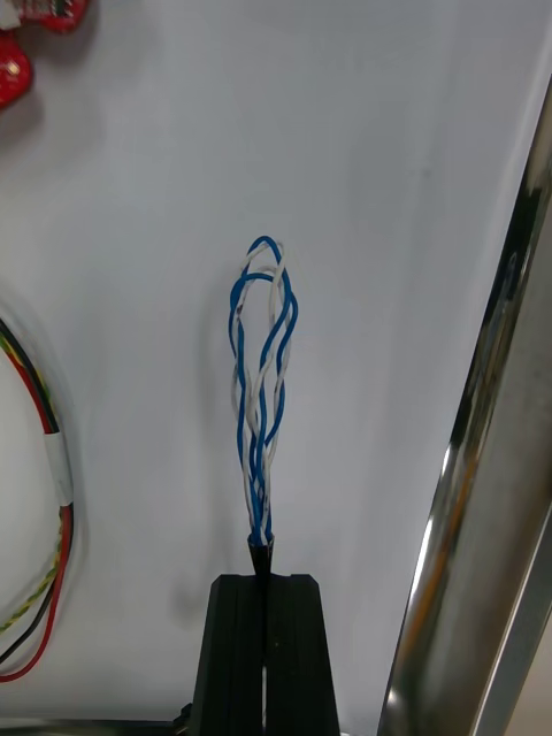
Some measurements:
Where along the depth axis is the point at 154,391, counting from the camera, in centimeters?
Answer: 12.6 cm
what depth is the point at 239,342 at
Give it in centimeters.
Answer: 12.3 cm
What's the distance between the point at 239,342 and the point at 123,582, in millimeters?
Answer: 90 mm
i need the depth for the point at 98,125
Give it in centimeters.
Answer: 10.4 cm
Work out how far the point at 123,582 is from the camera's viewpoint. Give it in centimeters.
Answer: 14.7 cm
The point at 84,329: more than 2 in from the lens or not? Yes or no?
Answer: yes
